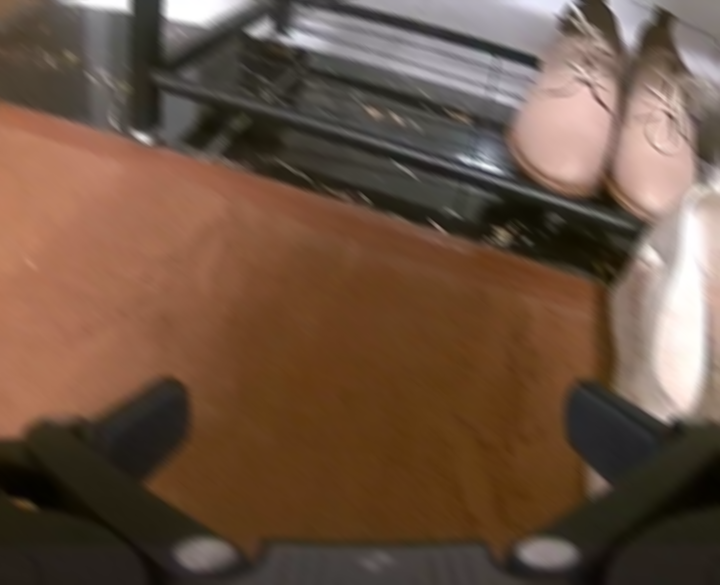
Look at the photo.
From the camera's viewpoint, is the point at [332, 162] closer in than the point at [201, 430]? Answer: no
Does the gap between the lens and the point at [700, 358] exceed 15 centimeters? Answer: yes
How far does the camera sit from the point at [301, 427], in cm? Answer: It's roughly 29 centimeters from the lens.
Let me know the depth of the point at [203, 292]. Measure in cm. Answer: Around 34 centimeters.
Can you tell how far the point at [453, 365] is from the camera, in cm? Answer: Roughly 33 centimeters.
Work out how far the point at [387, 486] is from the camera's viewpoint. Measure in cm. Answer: Estimated at 27 centimeters.
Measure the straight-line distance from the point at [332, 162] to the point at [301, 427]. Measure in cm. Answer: approx 25 centimeters
